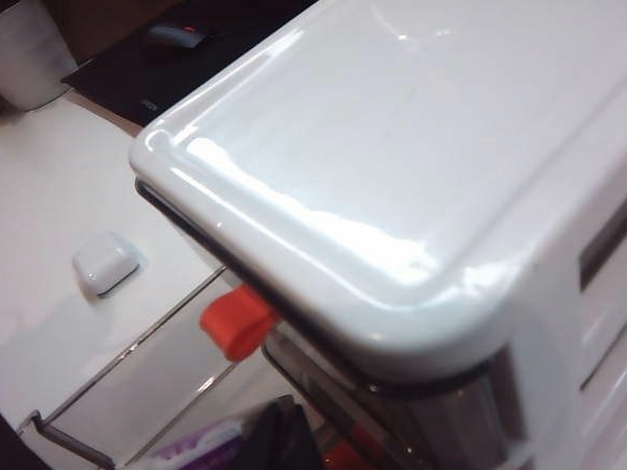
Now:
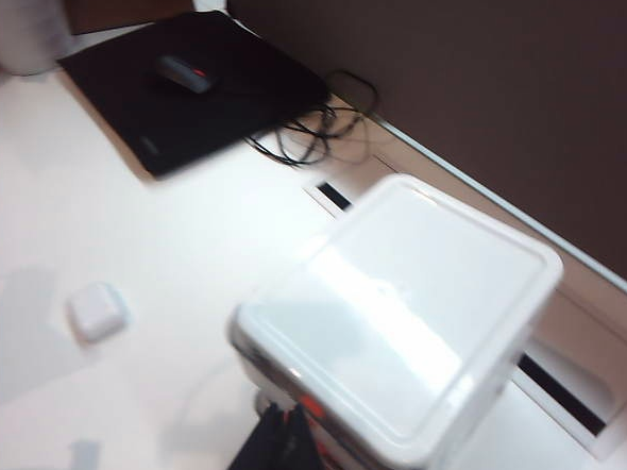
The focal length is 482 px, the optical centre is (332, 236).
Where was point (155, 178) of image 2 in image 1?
hidden
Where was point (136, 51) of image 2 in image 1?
[132, 45]
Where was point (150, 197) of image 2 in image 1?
hidden
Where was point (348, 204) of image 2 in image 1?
hidden
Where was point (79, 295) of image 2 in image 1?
[81, 248]
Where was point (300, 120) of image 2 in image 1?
hidden
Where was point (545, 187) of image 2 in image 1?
out of view
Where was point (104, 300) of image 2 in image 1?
[108, 244]
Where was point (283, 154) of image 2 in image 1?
hidden
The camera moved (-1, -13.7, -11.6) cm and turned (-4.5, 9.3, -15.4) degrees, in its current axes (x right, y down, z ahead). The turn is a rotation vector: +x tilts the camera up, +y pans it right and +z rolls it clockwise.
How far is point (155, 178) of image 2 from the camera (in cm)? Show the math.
In image 1: hidden, so can't triangulate
Depth ≈ 61.1 cm
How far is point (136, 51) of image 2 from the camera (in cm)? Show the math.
In image 1: (132, 45)
Lens distortion: small
Without the rotation = (132, 45) rotated by (4.5, -9.3, 15.4) degrees = (96, -81)
Disparity in y = -81 − 51 = -132 px
Pixels from centre = -81 − 236 = -317 px
Depth = (focal length × move down − pixels from centre × move ahead) / disparity = (482 × (-13.7) − (-317) × (-11.6)) / (-132) = (-6603.4 − 3677.2) / (-132) = -10280.6 / (-132) = 77.9 cm
